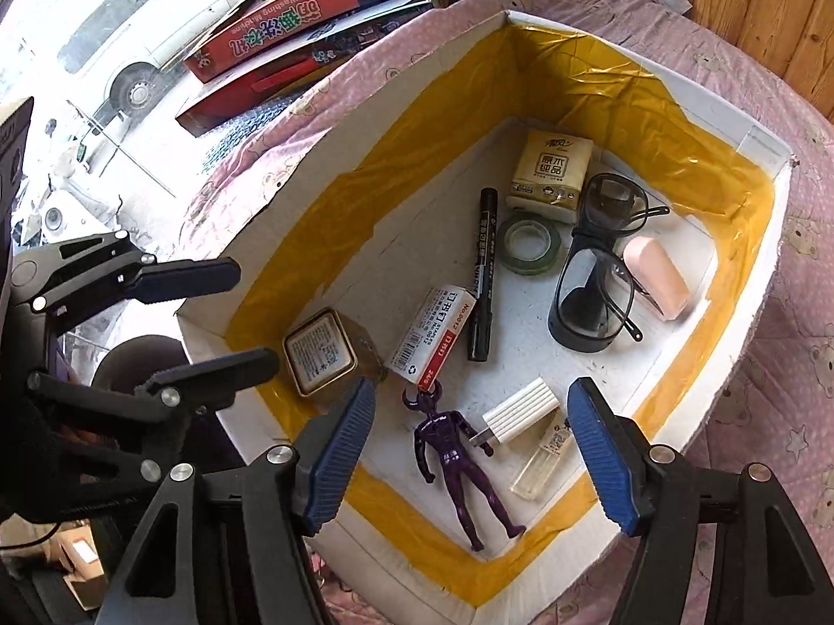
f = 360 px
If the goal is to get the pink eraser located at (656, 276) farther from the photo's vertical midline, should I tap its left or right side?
left
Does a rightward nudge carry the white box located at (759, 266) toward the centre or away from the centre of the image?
away from the centre
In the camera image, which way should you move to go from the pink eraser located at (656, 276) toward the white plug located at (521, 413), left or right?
left
